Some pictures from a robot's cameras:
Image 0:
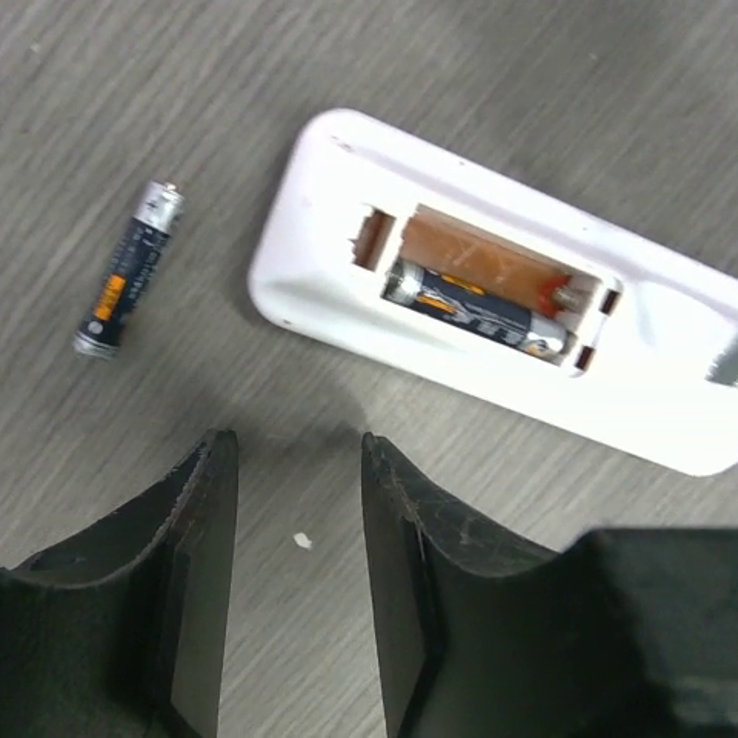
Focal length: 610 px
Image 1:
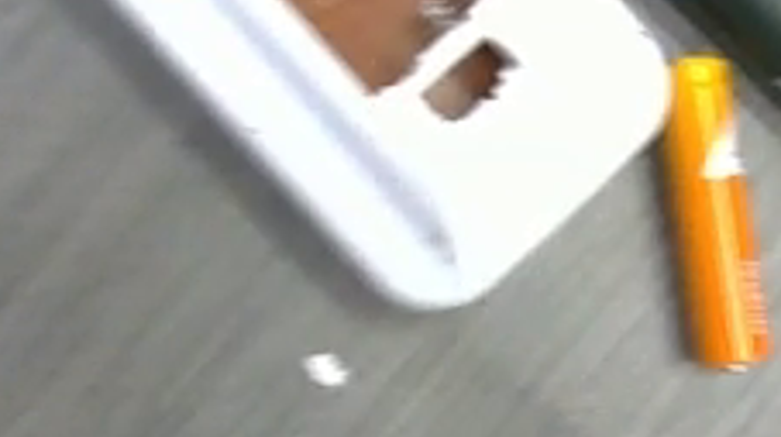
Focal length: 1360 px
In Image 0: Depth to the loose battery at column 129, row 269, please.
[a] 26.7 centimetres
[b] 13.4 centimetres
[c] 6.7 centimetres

b

